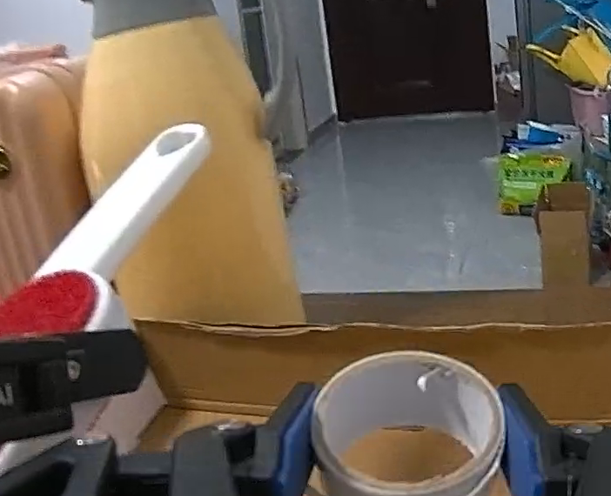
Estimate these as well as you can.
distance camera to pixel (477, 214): 278.2 centimetres.
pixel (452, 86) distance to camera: 438.5 centimetres.
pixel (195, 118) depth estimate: 41.1 centimetres.
